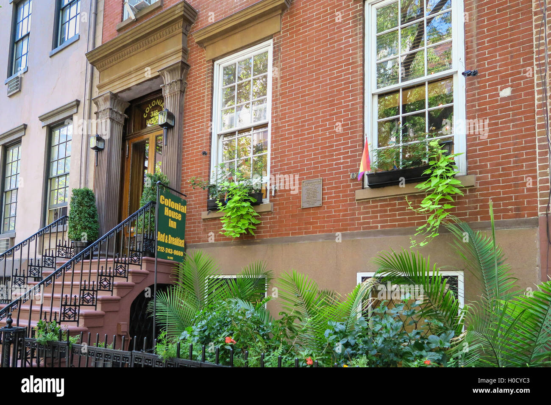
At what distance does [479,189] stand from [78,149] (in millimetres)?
8536

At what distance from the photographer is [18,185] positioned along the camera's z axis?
40.8 feet

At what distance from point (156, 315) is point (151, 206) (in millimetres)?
1995

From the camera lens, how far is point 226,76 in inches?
332

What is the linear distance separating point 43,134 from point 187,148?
527cm

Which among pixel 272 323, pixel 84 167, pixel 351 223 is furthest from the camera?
pixel 84 167

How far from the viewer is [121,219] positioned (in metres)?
10.3

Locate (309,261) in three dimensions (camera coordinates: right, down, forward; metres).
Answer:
(0.48, 0.82, 6.71)

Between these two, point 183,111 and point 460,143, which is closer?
point 460,143

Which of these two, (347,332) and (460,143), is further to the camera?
(460,143)

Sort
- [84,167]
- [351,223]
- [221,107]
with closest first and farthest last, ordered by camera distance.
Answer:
[351,223] → [221,107] → [84,167]

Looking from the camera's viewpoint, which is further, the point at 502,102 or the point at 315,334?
the point at 502,102

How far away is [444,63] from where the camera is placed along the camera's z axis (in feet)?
19.7

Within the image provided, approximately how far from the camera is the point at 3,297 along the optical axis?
9.13 meters

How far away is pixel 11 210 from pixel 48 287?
5.85m

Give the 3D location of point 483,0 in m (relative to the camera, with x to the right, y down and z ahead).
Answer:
(2.50, -2.43, 5.75)

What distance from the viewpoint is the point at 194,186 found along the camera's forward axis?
8.26 metres

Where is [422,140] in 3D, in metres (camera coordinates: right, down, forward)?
(1.81, -0.76, 5.88)

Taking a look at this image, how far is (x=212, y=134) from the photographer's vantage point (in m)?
8.31

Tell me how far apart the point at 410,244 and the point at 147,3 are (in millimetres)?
7427

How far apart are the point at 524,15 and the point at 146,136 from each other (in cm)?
725

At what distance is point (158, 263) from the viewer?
25.5 feet

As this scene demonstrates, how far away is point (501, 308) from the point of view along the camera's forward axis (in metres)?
4.28
